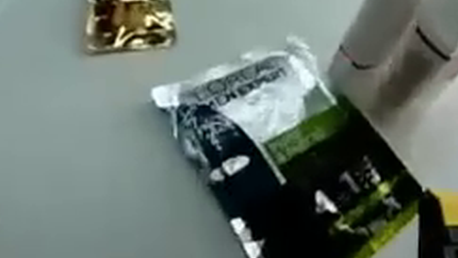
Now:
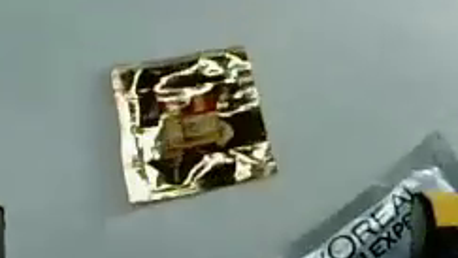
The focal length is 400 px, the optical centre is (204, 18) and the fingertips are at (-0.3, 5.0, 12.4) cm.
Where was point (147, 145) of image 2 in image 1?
[101, 25]
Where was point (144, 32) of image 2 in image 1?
out of view
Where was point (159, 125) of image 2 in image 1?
[109, 15]
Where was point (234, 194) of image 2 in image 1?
[150, 51]
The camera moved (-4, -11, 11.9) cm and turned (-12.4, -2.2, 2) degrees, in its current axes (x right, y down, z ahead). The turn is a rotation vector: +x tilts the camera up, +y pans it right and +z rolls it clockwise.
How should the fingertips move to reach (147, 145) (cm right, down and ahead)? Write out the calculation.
Same point in image 1: (101, 25)
Lens distortion: small
With the camera's turn undone = (101, 25) rotated by (12.4, 2.2, -2) degrees = (114, -59)
Shift in y = -59 - 145 = -204 px
Pixels from centre = -59 - 18 = -77 px
Depth = (focal length * move down - pixels from centre * move ahead) / shift = (400 * (-11) - (-77) * 11.9) / (-204) = (-4400 - (-916.3)) / (-204) = -3483.7 / (-204) = 17.1 cm
Right of the camera ≈ -2.5 cm
Down from the camera ≈ 5.7 cm
Offset = (right, down, depth) - fingertips = (-2.5, 5.7, 17.1) - (-0.3, 5.0, 12.4) = (-2.2, 0.7, 4.7) cm
If I closed now, would that point be between the fingertips? no
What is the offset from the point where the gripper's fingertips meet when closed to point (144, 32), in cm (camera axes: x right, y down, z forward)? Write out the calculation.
Same point in image 1: out of view, so can't triangulate
Estimated depth ≈ 19.1 cm
Right of the camera = (x - centre x) * depth / focal length = (144 - 204) * 19.1 / 400 = -2.9 cm
Down from the camera = (y - centre y) * depth / focal length = (32 - 18) * 19.1 / 400 = 0.7 cm
Offset = (right, down, depth) - fingertips = (-2.9, 0.7, 19.1) - (-0.3, 5.0, 12.4) = (-2.6, -4.3, 6.7) cm
If I closed now, would that point be between the fingertips? no
